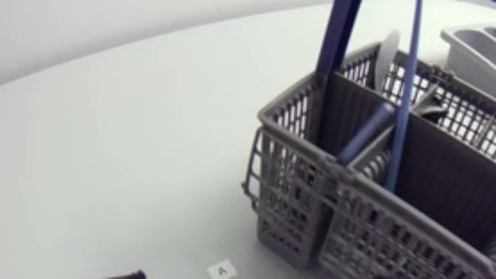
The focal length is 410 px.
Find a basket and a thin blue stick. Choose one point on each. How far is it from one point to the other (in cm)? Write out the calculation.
Basket: at (314, 117), depth ~ 26.7 cm
Thin blue stick: at (396, 149), depth ~ 23.6 cm
Offset in the image plane ~ 5.2 cm
Depth offset = 26.7 - 23.6 = 3.1 cm
Total distance = sqrt(offset in the image plane**2 + depth offset**2) = sqrt(5.2**2 + 3.1**2) = 6.1 cm
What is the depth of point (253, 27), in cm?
55.8
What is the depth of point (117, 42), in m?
0.528
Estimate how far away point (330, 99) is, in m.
0.264
